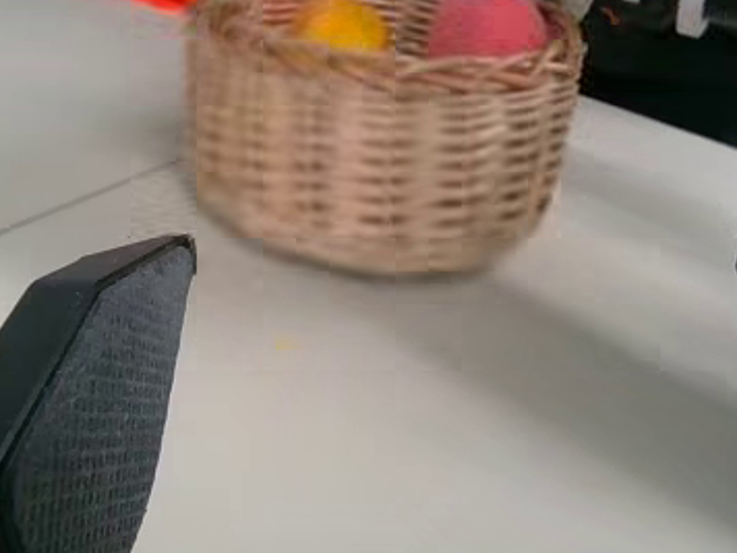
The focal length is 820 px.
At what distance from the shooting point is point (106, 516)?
77mm

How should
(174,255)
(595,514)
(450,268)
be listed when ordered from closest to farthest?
(174,255)
(595,514)
(450,268)

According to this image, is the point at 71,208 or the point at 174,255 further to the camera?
the point at 71,208

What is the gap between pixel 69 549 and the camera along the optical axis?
70 mm

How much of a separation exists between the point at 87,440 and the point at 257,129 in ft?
0.94

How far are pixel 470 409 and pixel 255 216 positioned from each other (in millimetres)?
131

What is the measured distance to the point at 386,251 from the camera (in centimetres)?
36.4

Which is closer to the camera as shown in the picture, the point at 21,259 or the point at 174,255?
the point at 174,255

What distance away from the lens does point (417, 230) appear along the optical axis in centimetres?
36.1

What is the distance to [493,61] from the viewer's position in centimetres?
33.2

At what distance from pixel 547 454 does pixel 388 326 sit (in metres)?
0.09

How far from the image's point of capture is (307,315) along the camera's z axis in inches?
13.60

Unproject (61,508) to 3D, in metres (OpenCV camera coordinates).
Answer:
(-0.025, 0.019, 0.069)

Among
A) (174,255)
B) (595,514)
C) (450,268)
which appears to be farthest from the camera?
(450,268)

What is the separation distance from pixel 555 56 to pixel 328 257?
0.444ft

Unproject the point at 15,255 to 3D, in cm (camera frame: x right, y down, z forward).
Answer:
(-14.8, -0.9, 34.9)

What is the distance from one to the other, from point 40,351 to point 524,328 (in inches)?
12.31

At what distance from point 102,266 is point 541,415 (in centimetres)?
25.7

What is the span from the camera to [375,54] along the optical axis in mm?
320

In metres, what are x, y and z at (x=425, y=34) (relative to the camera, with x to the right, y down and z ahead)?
(0.035, -0.147, 0.485)

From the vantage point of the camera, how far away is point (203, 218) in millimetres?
399

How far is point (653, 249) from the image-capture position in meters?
0.46
